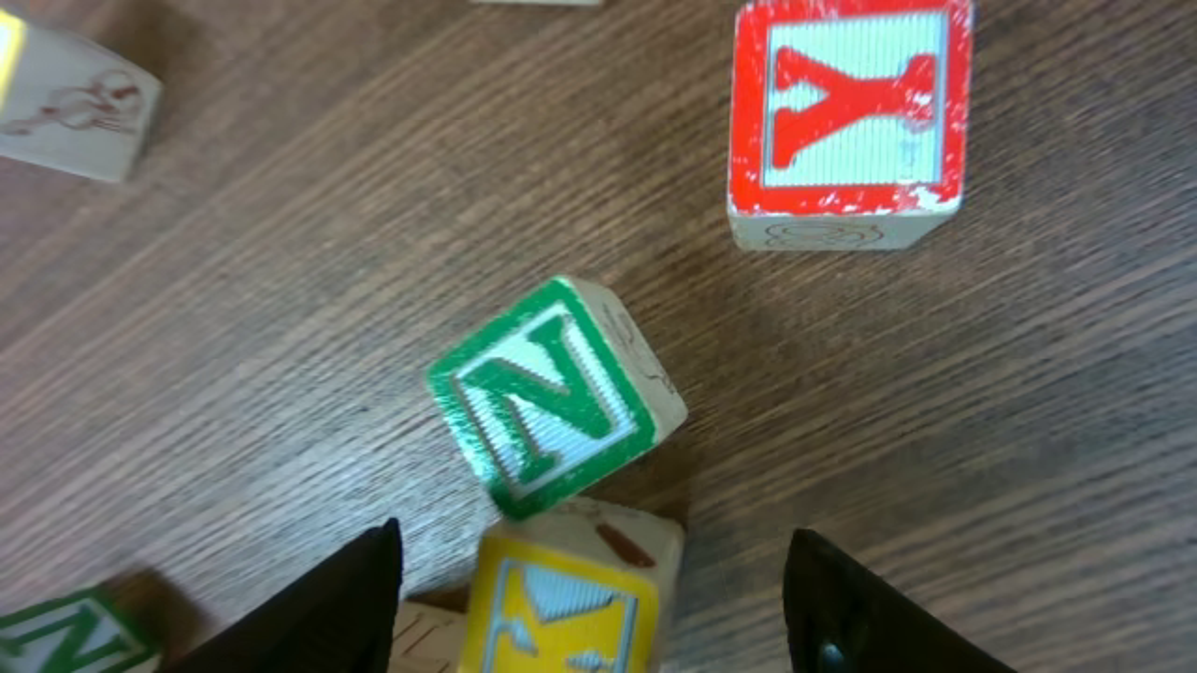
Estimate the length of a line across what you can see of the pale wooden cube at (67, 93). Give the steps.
Physical span ≈ 3.1 cm
Edges: (45, 164), (84, 40)
Apparent span = √((84 - 45)² + (164 - 40)²) = 130 px
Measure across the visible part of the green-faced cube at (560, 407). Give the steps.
Physical span ≈ 2.9 cm
Edges: (504, 315), (603, 476)
Apparent span = √((603 - 504)² + (476 - 315)²) = 189 px
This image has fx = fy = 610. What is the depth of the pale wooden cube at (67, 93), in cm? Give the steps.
Depth = focal length × physical span / apparent span = 610 × 3.1 / 130 = 14.5 cm
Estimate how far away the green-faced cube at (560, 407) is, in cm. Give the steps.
Depth = focal length × physical span / apparent span = 610 × 2.9 / 189 = 9.4 cm
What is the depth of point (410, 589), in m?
0.134
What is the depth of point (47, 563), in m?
0.165
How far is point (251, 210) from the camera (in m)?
0.149
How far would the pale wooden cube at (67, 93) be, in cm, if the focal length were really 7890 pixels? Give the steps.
Depth = focal length × physical span / apparent span = 7890 × 3.1 / 130 = 188.1 cm
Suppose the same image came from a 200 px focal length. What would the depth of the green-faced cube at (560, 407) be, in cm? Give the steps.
Depth = focal length × physical span / apparent span = 200 × 2.9 / 189 = 3.1 cm
